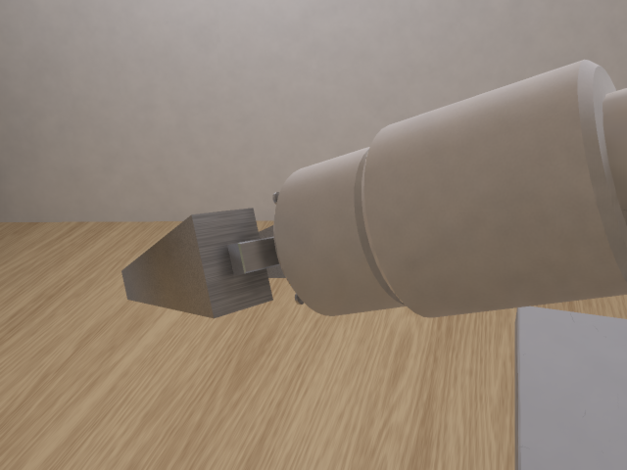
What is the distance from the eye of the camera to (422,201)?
18.3 cm

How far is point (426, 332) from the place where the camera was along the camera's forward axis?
1.797 metres

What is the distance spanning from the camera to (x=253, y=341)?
177.1 cm

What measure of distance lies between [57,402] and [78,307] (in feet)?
1.465

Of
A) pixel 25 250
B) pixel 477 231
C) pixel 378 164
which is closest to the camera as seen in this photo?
pixel 477 231

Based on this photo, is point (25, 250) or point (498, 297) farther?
point (25, 250)

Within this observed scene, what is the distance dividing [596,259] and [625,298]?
2011 mm

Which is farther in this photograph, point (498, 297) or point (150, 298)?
point (150, 298)

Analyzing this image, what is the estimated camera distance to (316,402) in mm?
1537

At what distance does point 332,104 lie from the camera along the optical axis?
89.97 inches

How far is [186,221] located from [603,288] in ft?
0.432

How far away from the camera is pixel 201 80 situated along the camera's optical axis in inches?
88.82

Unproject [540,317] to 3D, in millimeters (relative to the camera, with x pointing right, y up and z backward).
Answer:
(280, -102, -762)

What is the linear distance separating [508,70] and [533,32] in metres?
0.148

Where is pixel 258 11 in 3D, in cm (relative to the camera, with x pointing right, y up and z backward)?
(-19.3, 77.9, -214.5)

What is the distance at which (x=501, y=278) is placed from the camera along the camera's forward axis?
0.179 metres

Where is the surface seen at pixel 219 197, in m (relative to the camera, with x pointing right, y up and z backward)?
(-0.373, 0.150, -2.461)

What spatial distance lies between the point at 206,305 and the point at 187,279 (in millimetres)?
15

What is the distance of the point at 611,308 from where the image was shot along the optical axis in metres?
1.893

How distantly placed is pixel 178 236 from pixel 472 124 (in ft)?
0.349

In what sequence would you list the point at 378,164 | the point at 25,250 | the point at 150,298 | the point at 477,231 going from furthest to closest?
the point at 25,250 → the point at 150,298 → the point at 378,164 → the point at 477,231

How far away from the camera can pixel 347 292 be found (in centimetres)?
21.6

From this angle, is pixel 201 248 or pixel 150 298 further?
pixel 150 298
